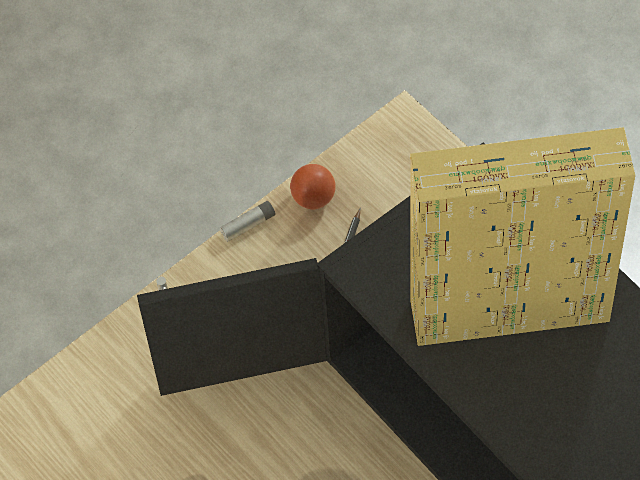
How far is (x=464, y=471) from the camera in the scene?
234.1 centimetres

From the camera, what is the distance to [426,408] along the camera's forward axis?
238.4 centimetres

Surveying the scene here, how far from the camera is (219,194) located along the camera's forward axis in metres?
3.313

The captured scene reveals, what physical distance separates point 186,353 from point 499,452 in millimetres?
418

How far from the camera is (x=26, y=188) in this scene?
3.334m

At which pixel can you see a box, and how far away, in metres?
[517, 234], 2.004 metres

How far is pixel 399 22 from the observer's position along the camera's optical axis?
3.475m

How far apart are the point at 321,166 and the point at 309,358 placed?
0.255 metres

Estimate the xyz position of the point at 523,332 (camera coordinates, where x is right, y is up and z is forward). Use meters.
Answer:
(0.219, -0.100, 2.186)

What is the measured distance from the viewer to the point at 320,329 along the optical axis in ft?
7.744

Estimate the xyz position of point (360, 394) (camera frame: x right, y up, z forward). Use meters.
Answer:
(0.048, -0.183, 2.404)

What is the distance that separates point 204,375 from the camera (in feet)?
7.861

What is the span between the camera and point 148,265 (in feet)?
10.663

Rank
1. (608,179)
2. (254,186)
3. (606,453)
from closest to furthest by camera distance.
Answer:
(608,179) → (606,453) → (254,186)

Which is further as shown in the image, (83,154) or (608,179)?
(83,154)

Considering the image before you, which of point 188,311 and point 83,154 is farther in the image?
point 83,154

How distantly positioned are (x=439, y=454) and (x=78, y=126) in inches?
49.27

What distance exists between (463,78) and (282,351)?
113.7 centimetres
